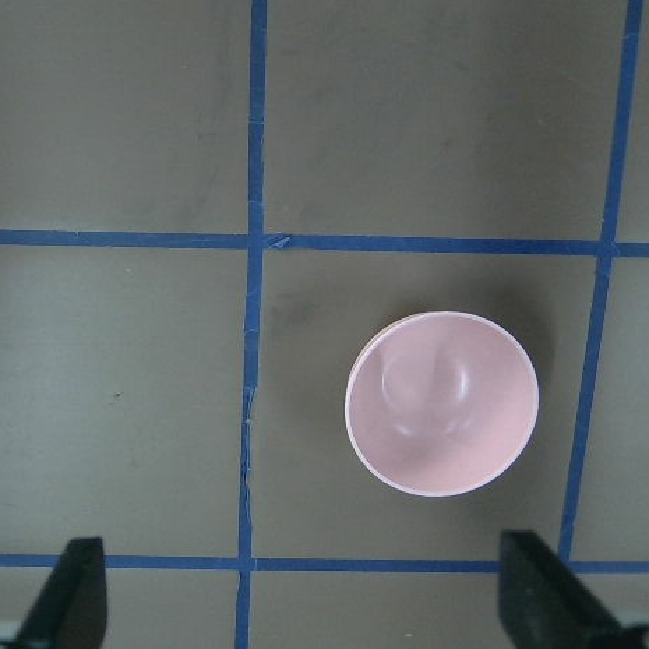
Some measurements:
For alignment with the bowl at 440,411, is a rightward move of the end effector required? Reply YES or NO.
YES.
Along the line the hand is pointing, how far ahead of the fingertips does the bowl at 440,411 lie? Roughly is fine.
0.29 metres or so.
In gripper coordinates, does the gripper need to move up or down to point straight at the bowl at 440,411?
Move down.
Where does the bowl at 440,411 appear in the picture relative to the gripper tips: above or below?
The bowl at 440,411 appears above the gripper tips in the picture.
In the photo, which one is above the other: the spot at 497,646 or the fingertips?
The fingertips appear above the spot at 497,646 in the photo.
